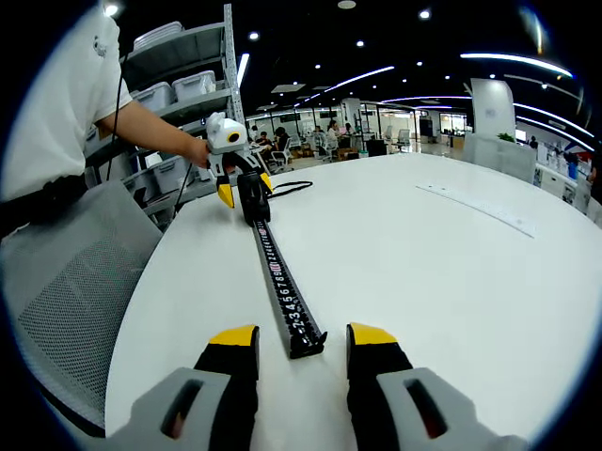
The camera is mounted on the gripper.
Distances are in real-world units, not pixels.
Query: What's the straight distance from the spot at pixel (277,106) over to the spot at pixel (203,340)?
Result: It's about 650.7 cm.
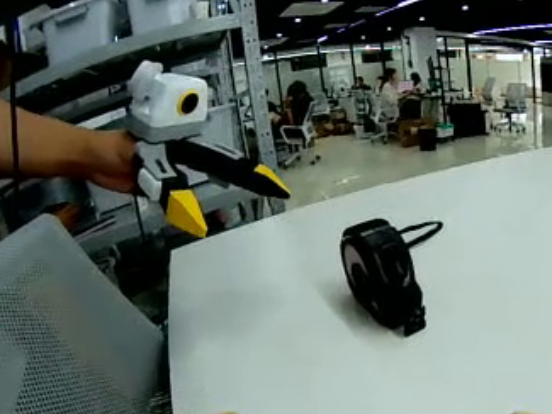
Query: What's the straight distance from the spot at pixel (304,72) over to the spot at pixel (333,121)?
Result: It's about 99.5 cm.
